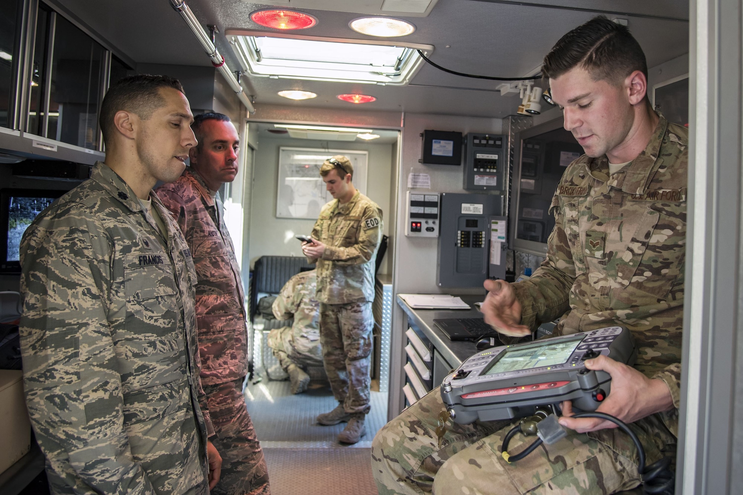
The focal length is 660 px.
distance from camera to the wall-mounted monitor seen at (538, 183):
242cm
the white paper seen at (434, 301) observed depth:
253cm
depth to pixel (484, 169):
269cm
